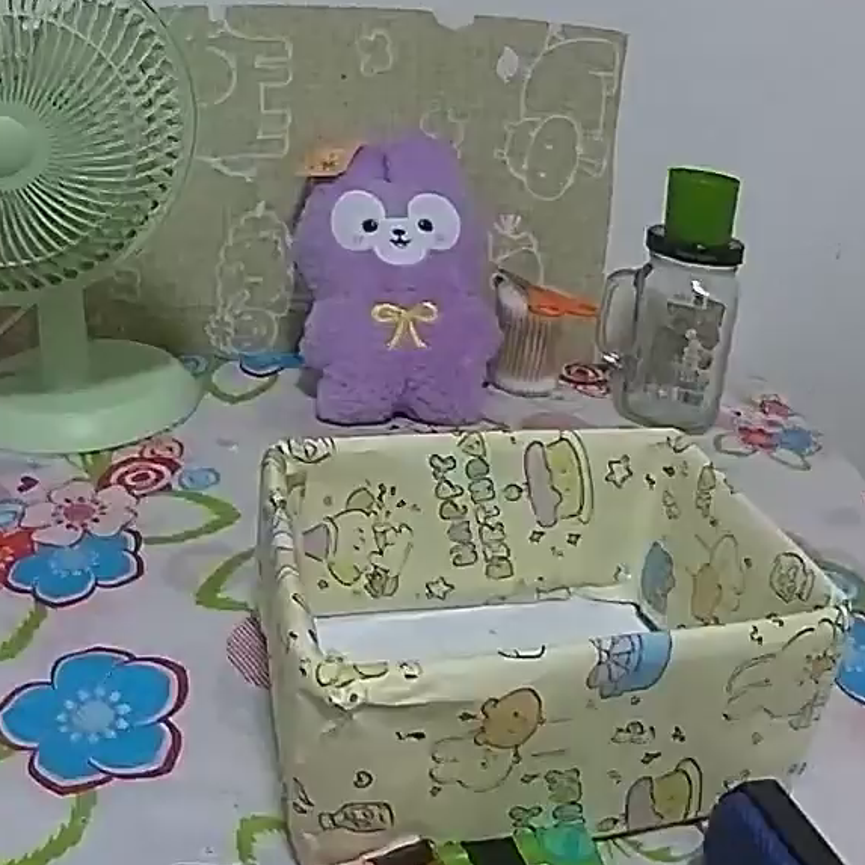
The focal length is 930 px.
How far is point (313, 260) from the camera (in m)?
0.65
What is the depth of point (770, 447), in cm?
62.8
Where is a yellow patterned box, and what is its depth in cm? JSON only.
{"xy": [627, 729], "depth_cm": 28.8}
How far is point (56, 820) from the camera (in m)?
0.33
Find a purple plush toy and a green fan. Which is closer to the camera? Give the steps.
Purple plush toy: at (400, 328), depth ~ 62.0 cm
Green fan: at (15, 103), depth ~ 45.3 cm
Compare the depths: 45.3 < 62.0
Answer: green fan
